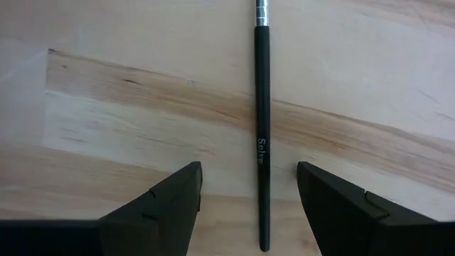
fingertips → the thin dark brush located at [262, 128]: 2.1 cm.
